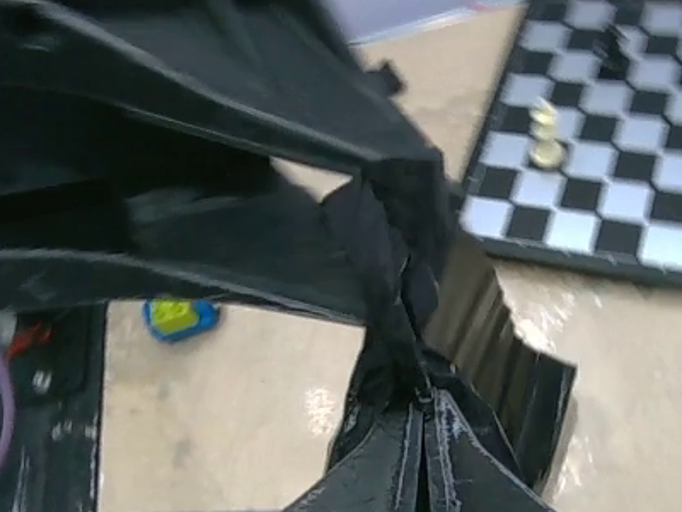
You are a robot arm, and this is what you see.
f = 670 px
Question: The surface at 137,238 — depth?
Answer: 176 millimetres.

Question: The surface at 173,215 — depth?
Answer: 181 millimetres.

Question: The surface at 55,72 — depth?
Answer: 147 millimetres.

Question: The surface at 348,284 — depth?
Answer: 162 millimetres.

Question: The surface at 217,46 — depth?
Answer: 159 millimetres.

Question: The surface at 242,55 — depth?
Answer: 155 millimetres.

